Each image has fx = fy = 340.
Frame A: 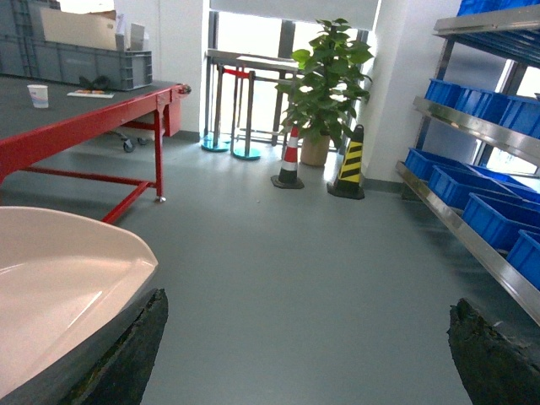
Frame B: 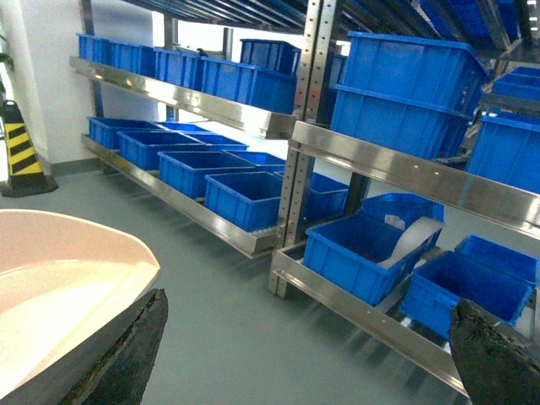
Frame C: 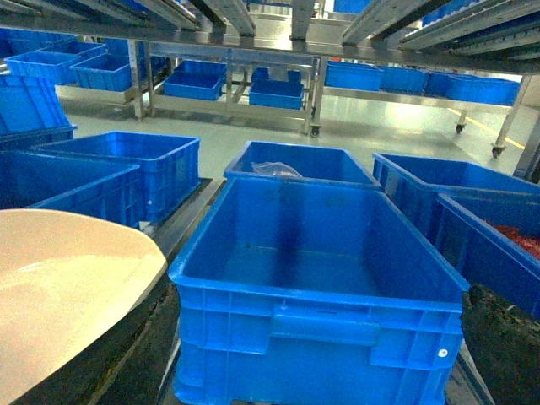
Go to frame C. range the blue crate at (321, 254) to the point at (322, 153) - 462 mm.
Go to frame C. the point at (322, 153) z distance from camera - 1128 mm.
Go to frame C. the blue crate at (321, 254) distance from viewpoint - 769 mm.
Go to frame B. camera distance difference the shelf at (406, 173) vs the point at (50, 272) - 684 mm.
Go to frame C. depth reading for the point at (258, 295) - 327 mm.
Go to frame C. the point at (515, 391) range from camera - 73 mm.
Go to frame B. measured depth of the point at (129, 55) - 1918 mm.
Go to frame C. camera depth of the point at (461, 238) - 640 mm.
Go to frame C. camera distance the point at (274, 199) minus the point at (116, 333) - 661 mm.
